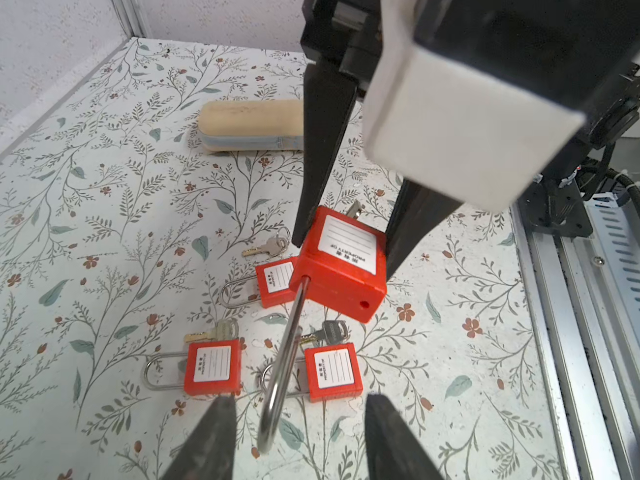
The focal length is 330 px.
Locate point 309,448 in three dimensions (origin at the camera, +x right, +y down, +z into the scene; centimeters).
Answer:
(-1.0, 15.7, 27.5)

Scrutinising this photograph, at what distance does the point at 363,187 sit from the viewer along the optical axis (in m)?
0.434

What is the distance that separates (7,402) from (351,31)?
15.38 inches

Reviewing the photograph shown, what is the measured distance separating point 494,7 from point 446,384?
0.314m

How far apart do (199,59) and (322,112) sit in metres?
0.609

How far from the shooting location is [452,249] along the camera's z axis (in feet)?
1.267

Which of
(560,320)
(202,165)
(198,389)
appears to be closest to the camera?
(198,389)

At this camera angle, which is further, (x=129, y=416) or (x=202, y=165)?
(x=202, y=165)

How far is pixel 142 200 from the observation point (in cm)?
41.5

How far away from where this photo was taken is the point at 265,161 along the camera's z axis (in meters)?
0.460

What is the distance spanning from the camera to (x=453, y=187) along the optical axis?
64 millimetres

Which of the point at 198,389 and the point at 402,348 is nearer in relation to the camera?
the point at 198,389

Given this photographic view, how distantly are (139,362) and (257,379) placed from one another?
112 millimetres

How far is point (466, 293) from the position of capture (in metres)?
0.356

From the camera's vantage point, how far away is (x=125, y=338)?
31.8cm

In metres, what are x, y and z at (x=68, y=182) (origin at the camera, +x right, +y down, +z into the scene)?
(-0.347, -0.075, 0.430)

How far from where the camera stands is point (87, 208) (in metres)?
0.405

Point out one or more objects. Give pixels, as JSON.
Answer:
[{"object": "key", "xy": [354, 210]}, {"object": "shackle", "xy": [282, 372]}]
